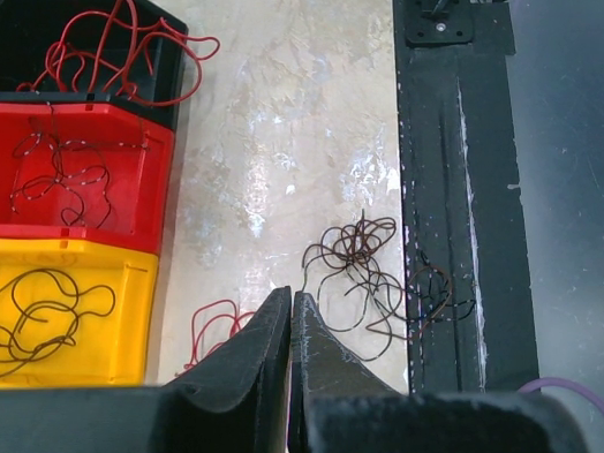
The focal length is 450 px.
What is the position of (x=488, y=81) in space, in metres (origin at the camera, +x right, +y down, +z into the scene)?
(0.190, -0.148, 0.450)

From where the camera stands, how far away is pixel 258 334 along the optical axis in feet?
0.34

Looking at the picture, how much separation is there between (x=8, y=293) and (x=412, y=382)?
38.2 centimetres

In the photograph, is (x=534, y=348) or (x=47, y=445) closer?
(x=47, y=445)

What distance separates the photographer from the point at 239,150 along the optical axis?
0.46m

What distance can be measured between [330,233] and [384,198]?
63 millimetres

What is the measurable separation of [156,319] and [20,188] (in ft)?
0.65

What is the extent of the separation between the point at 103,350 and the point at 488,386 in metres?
0.34

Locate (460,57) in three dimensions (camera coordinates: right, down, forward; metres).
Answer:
(0.165, -0.176, 0.459)

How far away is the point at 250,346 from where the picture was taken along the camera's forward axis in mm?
96

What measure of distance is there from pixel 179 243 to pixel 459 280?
265 mm

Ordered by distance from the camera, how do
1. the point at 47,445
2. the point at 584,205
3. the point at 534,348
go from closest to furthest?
1. the point at 47,445
2. the point at 534,348
3. the point at 584,205

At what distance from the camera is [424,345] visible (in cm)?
39.3

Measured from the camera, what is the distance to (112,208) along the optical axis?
0.45m

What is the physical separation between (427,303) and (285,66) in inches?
11.16

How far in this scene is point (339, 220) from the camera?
430 millimetres

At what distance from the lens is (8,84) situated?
448 millimetres

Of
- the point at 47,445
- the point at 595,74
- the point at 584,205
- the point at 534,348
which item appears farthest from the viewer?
the point at 595,74

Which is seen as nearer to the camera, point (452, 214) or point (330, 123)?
point (452, 214)

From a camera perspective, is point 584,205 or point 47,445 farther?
point 584,205

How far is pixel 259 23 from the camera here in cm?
49.4

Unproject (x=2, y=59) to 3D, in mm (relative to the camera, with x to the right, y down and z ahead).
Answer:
(-290, -162, 440)

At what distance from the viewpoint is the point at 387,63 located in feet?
1.54
